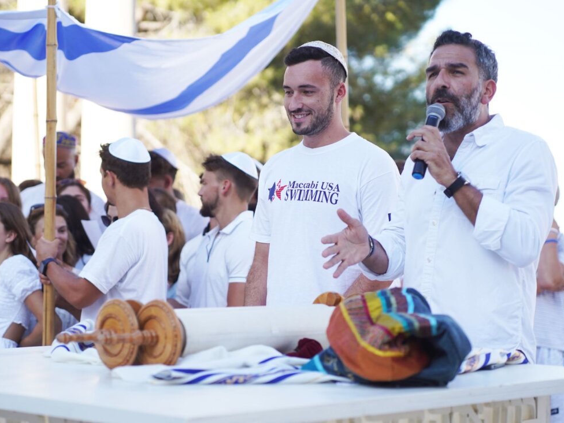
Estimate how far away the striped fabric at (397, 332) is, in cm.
230.9
